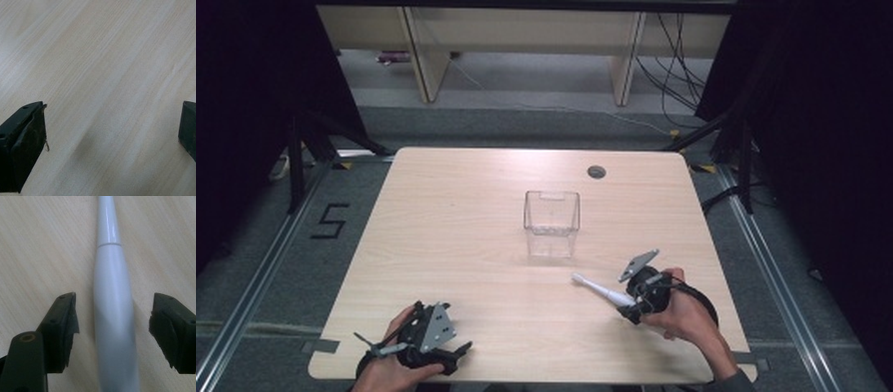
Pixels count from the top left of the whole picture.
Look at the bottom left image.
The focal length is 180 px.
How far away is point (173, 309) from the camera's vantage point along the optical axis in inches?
3.06

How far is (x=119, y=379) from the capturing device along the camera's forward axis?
0.090 metres

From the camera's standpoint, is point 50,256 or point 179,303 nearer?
point 179,303

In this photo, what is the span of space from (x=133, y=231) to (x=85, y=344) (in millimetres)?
90

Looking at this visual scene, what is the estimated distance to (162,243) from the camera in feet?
0.438

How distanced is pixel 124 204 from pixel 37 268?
0.080 m

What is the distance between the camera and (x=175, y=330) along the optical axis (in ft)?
0.245

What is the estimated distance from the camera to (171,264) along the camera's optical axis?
13.3 centimetres

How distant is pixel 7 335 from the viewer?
0.394 ft

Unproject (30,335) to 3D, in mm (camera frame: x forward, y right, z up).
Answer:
(65, -25, -15)

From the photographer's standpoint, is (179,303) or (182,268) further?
(182,268)

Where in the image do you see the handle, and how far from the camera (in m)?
(113, 297), 0.093 m

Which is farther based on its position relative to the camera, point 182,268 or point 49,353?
point 182,268

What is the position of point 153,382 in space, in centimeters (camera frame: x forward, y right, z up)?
(12.5, 4.0, -6.3)

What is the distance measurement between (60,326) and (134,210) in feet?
0.358

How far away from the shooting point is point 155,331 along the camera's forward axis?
9.2 cm

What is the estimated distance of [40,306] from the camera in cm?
12.3
